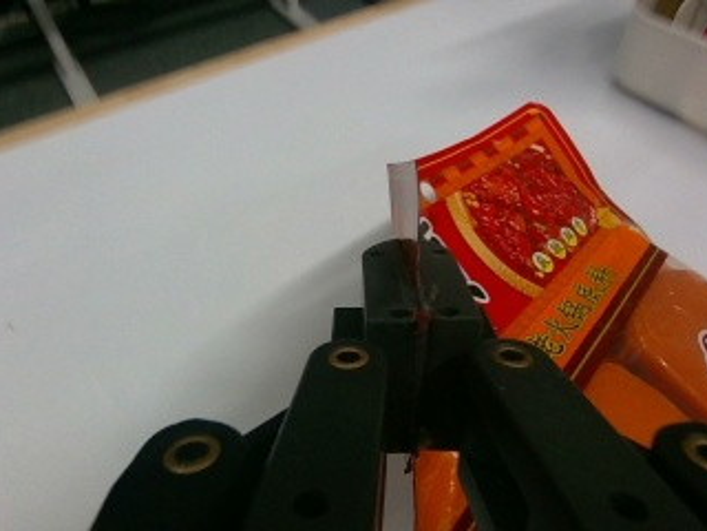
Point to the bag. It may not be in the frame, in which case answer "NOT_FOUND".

(553, 255)

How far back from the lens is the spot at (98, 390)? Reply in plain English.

I'd say 191 mm.

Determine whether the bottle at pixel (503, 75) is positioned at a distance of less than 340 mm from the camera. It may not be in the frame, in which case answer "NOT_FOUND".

NOT_FOUND

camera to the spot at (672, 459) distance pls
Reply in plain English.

It's roughly 55 mm from the lens.

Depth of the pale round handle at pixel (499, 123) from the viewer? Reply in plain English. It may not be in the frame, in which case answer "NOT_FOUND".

NOT_FOUND

